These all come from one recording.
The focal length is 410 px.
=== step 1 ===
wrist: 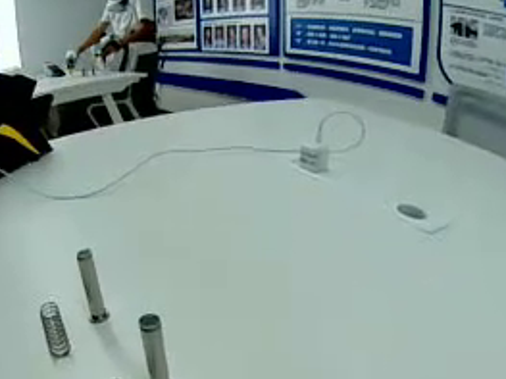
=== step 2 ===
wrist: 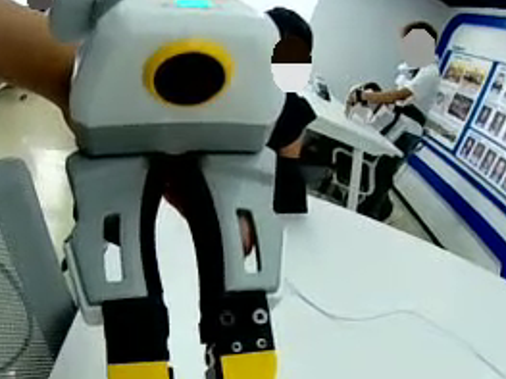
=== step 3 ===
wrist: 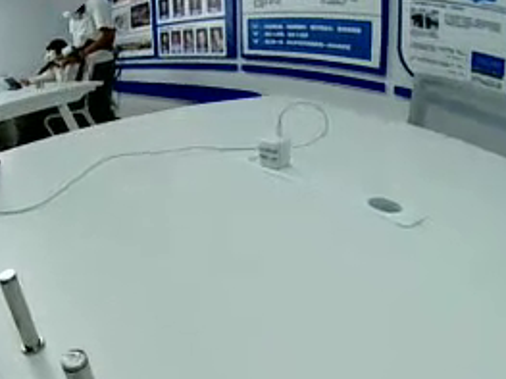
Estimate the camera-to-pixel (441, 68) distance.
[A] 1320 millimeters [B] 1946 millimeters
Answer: B
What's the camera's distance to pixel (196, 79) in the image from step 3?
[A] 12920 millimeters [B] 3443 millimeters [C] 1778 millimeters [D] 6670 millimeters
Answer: B
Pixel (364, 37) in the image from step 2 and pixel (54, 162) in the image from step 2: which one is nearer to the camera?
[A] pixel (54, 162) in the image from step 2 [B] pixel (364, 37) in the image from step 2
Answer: A
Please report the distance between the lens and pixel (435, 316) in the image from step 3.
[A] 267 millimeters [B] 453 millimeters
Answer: A
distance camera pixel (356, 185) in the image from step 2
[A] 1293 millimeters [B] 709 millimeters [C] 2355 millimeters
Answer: C
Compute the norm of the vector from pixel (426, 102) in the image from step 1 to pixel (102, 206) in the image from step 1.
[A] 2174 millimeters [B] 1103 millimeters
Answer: A
